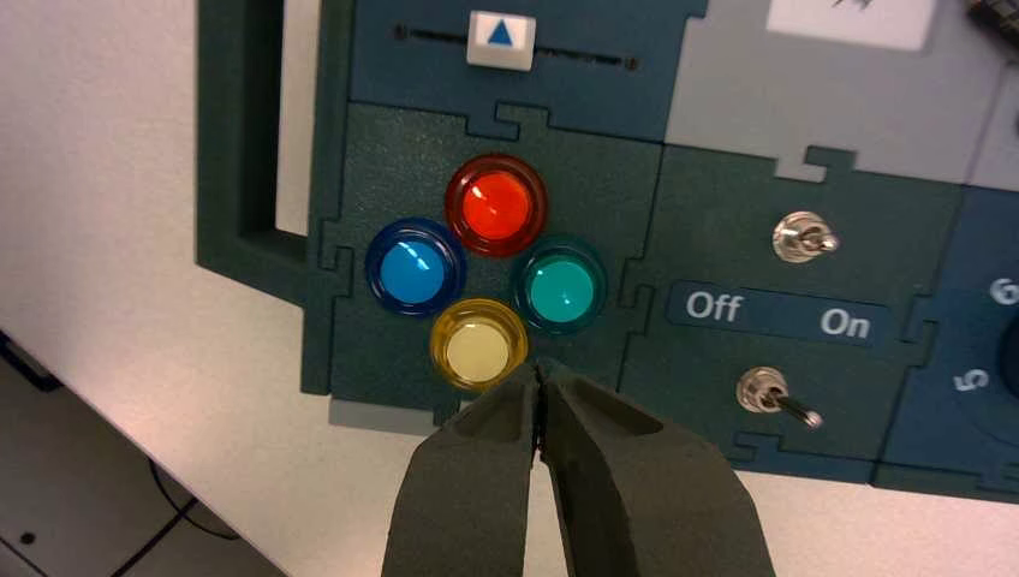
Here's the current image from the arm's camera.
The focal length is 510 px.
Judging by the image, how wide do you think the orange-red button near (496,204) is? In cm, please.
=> 3.2 cm
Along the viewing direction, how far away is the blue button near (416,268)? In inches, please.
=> 6.2 in
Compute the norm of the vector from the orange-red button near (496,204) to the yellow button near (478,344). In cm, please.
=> 4.5 cm
